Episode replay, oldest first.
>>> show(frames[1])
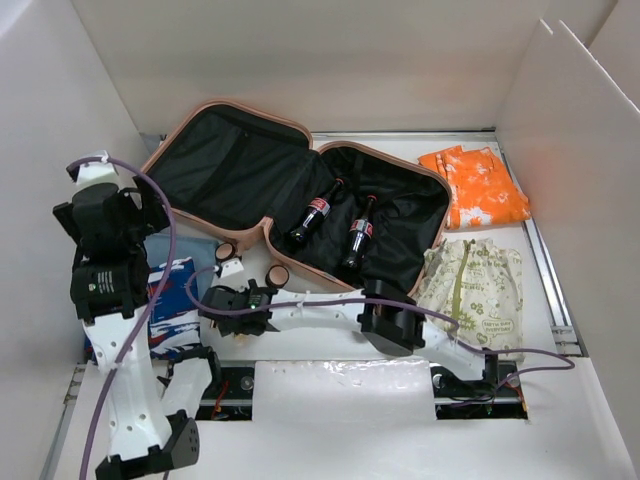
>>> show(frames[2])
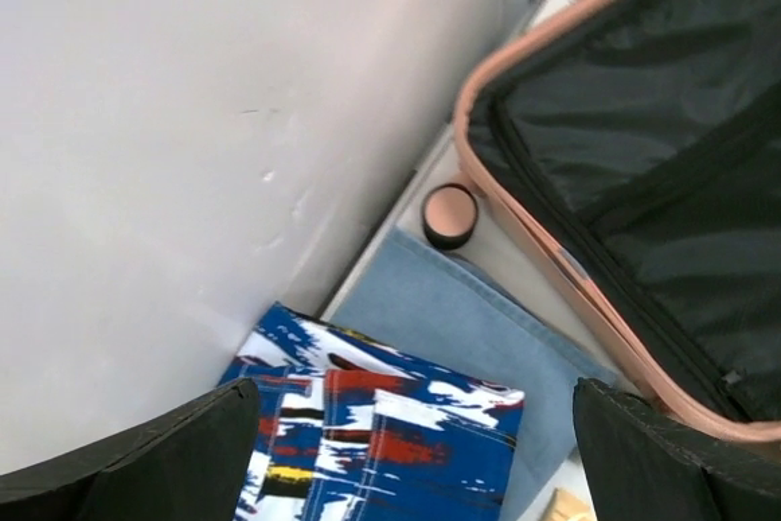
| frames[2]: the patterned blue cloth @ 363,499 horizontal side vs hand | left |
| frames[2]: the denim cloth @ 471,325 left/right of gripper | right |
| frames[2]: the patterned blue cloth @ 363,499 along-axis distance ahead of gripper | 78 millimetres |
